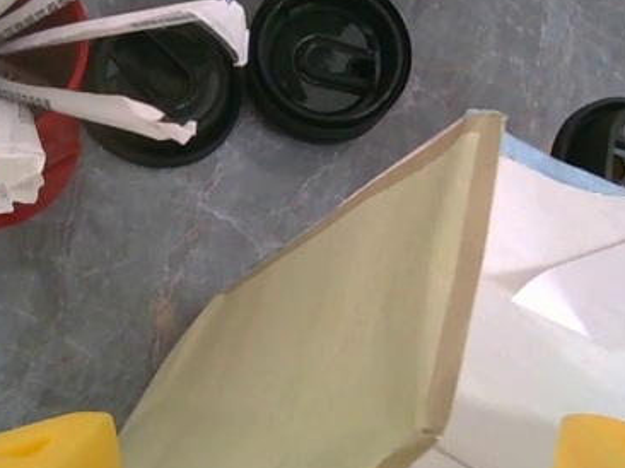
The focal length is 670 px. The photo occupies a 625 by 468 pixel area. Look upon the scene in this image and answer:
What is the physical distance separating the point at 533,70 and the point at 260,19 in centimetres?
21.2

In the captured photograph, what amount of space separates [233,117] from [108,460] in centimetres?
29.8

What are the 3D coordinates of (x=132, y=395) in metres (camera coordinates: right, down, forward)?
(-0.088, 0.078, 0.334)

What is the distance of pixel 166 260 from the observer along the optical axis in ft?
1.159

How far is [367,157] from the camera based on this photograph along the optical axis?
40.5 centimetres

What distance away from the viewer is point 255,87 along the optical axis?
0.357 m

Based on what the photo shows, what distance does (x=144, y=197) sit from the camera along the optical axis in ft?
1.169

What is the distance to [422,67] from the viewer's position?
43.3 cm

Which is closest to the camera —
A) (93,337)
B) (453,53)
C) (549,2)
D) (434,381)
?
(434,381)

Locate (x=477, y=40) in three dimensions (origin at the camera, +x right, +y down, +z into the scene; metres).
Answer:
(0.113, -0.133, 0.452)

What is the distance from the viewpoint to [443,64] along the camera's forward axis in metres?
0.439

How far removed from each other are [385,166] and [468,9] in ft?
0.461

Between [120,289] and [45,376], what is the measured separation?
5.3 centimetres

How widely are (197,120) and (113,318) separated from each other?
0.110 m

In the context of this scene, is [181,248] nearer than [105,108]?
No

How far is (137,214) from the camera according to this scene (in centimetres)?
35.4

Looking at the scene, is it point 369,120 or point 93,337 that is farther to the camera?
point 369,120

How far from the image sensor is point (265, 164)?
382 millimetres

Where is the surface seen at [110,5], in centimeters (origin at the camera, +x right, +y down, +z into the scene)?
(-11.4, -12.8, 37.2)

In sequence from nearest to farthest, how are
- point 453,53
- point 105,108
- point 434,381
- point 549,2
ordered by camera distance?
point 434,381 < point 105,108 < point 453,53 < point 549,2

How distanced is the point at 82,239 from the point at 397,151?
0.190 m

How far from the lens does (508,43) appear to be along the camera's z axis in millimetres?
461

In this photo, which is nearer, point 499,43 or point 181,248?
point 181,248
